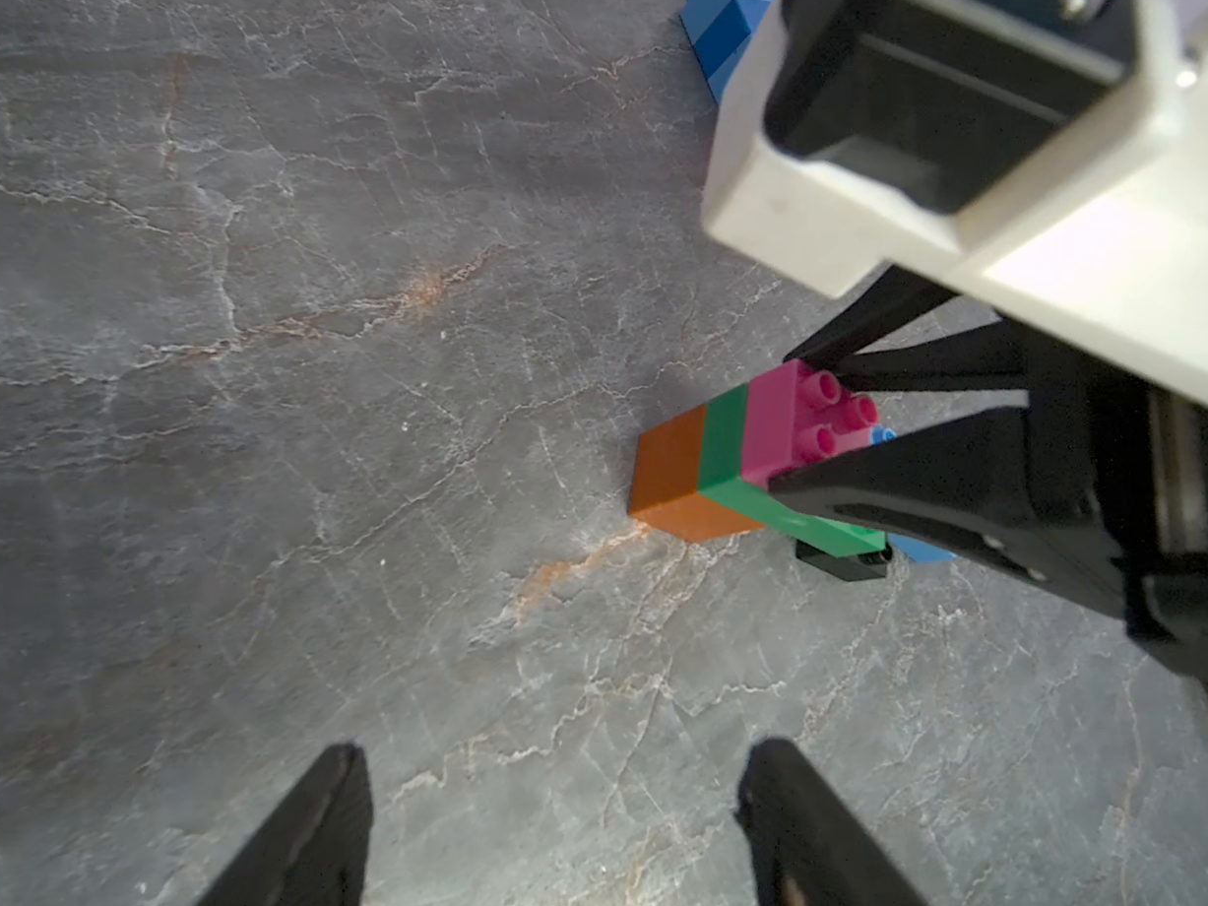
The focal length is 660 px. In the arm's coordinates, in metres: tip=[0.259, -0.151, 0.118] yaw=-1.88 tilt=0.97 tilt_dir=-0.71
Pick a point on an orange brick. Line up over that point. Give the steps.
Orange brick: pixel (667, 503)
Where the gripper would land: (358, 742)
Gap right in the picture ≈ 0.092 m
Gap up in the picture ≈ 0.067 m
Picture right, in the arm's axes = (cos(yaw), sin(yaw)) = (cos(-1.88), sin(-1.88)) = (-0.304, -0.953)
Picture up, in the arm's axes = (-sin(yaw), cos(yaw)) = (0.953, -0.304)
Move = gap right × picture right + gap up × picture up = 0.092 × (-0.304, -0.953) + 0.067 × (0.953, -0.304) = (0.036, -0.108) m
New position = tip + move = (0.259, -0.151) + (0.036, -0.108) = (0.295, -0.259) m
Length of the move = √(0.036² + (-0.108)²) = 0.114 m
Lined up already (within 0.02 m)? 0.114 ≥ 0.02, so no
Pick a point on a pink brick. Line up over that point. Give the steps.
Pink brick: pixel (810, 421)
Where the gripper would land: (358, 742)
Gap right in the picture ≈ 0.097 m
Gap up in the picture ≈ 0.077 m
Picture right, in the arm's axes = (cos(yaw), sin(yaw)) = (cos(-1.88), sin(-1.88)) = (-0.304, -0.953)
Picture up, in the arm's axes = (-sin(yaw), cos(yaw)) = (0.953, -0.304)
Move = gap right × picture right + gap up × picture up = 0.097 × (-0.304, -0.953) + 0.077 × (0.953, -0.304) = (0.044, -0.116) m
New position = tip + move = (0.259, -0.151) + (0.044, -0.116) = (0.303, -0.267) m
Length of the move = √(0.044² + (-0.116)²) = 0.124 m
Lined up already (within 0.02 m)? 0.124 ≥ 0.02, so no
